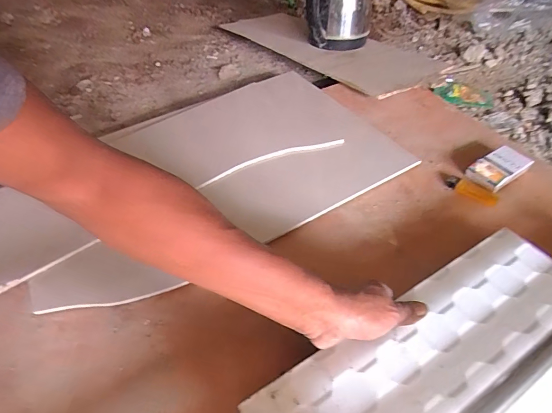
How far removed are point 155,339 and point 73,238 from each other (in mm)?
255

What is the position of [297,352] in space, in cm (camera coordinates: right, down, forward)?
(2.3, 15.7, 37.4)

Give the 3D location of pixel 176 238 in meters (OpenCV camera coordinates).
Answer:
(-0.090, 0.029, 0.314)

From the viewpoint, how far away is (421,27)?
3.126ft

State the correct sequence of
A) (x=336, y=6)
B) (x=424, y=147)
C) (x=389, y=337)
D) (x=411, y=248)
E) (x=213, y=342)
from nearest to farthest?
(x=389, y=337), (x=213, y=342), (x=411, y=248), (x=424, y=147), (x=336, y=6)

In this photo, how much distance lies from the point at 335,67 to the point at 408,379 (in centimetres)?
66.9

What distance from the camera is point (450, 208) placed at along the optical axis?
0.517 meters

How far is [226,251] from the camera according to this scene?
1.051ft

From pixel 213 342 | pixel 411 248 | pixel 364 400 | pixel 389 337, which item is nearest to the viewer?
pixel 364 400

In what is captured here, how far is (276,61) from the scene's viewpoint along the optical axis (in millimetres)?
893

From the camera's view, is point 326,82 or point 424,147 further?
point 326,82

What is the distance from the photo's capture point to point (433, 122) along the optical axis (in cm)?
65.2

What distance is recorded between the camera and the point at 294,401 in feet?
1.091

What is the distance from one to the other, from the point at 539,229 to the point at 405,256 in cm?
19.2

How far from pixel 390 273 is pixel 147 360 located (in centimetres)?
32.5

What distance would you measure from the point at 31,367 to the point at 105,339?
0.080 meters

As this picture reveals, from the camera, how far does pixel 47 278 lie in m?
0.458

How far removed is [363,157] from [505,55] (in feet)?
1.744

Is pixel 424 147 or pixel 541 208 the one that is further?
pixel 424 147

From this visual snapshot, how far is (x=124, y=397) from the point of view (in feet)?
1.223

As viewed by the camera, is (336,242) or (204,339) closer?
(204,339)

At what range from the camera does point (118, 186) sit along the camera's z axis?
29.5cm

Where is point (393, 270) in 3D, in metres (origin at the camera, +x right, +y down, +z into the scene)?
(0.161, 0.088, 0.478)
